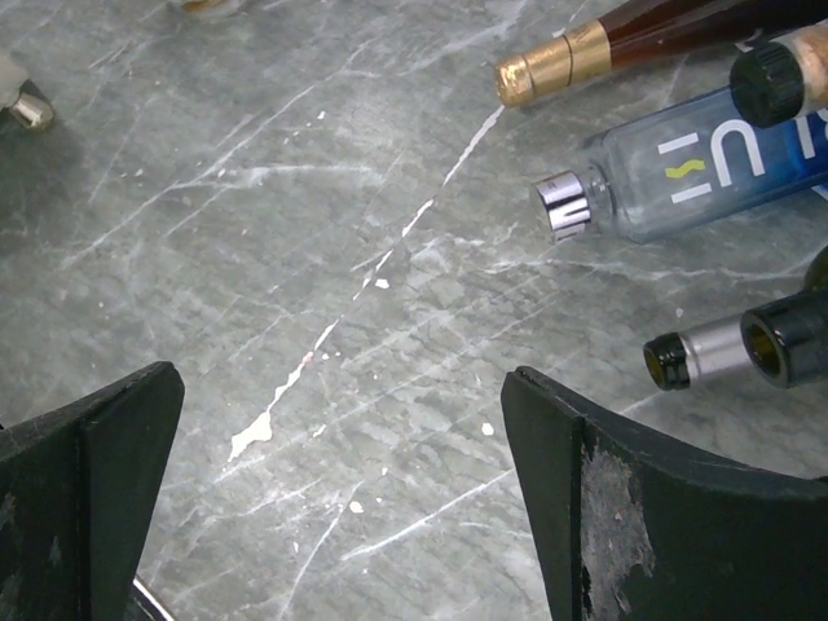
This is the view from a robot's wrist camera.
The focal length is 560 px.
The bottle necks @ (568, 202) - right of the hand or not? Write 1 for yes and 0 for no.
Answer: 1
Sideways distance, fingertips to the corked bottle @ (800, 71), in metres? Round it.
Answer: Roughly 0.15 m to the right.
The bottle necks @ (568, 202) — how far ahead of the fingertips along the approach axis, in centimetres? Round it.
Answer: 15 cm forward.
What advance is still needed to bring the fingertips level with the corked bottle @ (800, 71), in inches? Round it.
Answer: Around 4 in to go.
